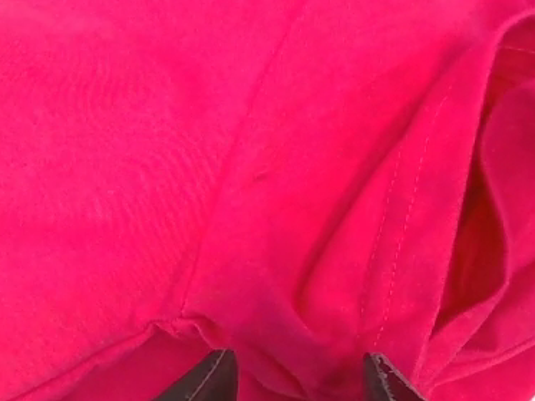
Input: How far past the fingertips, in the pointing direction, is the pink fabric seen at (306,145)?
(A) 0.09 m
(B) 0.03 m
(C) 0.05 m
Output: (C)
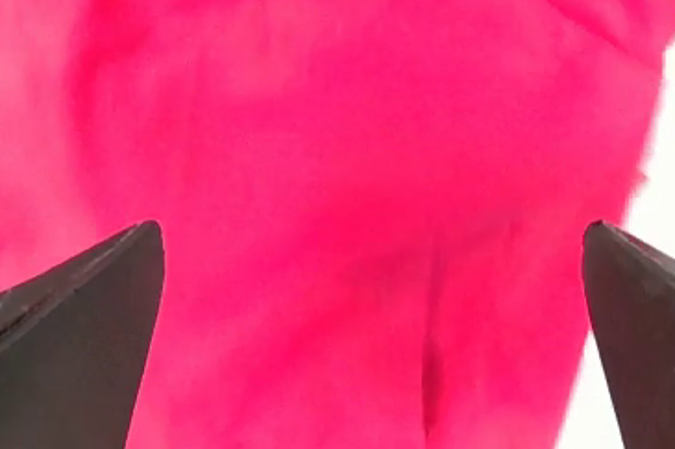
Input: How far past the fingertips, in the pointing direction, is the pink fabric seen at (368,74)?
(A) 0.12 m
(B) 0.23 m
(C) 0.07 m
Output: (C)
